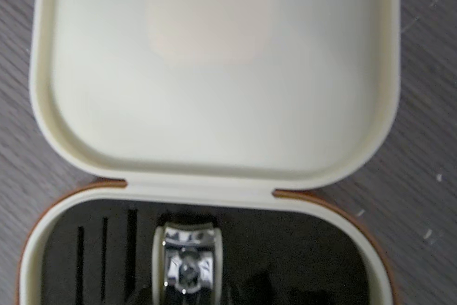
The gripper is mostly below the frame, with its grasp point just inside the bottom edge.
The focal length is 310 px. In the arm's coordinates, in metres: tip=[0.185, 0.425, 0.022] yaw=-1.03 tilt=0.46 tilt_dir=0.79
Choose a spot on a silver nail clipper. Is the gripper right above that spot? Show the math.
Silver nail clipper: at (186, 266)
Going straight down, the gripper lands at: (199, 300)
Error right in the picture ≈ -0.002 m
Error up in the picture ≈ 0.015 m
Picture right, in the arm's axes = (cos(yaw), sin(yaw)) = (cos(-1.03), sin(-1.03)) = (0.515, -0.857)
Picture up, in the arm's axes = (-sin(yaw), cos(yaw)) = (0.857, 0.515)
Move = error right * picture right + error up * picture up = -0.002 * (0.515, -0.857) + 0.015 * (0.857, 0.515) = (0.012, 0.009) m
New position = tip + move = (0.185, 0.425) + (0.012, 0.009) = (0.197, 0.434) m
Length of the move = sqrt(0.012^2 + 0.009^2) = 0.015 m
Lined up (within 0.02 m)? 0.015 < 0.02, so yes
